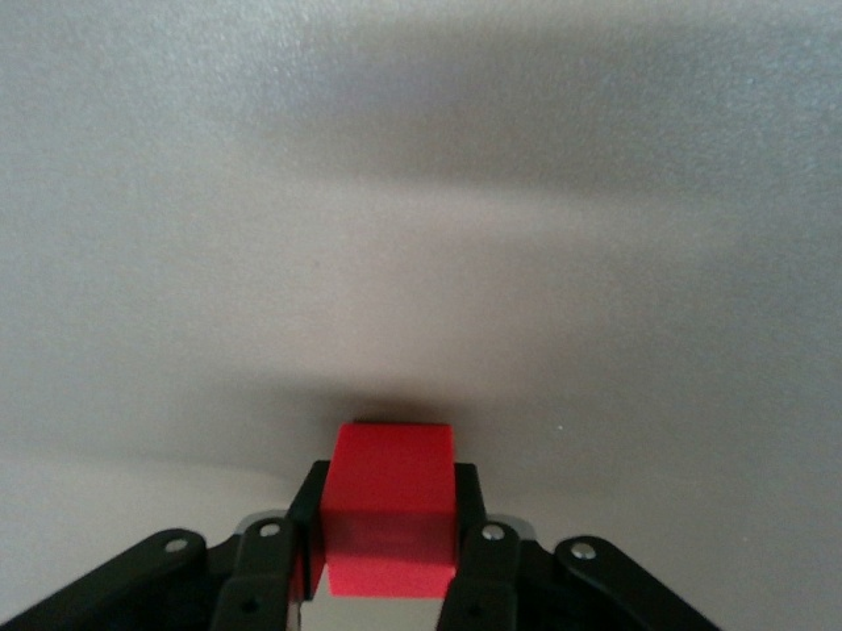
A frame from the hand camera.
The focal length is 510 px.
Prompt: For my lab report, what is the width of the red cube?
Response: Around 0.035 metres.

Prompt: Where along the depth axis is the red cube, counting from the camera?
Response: Around 0.131 metres.

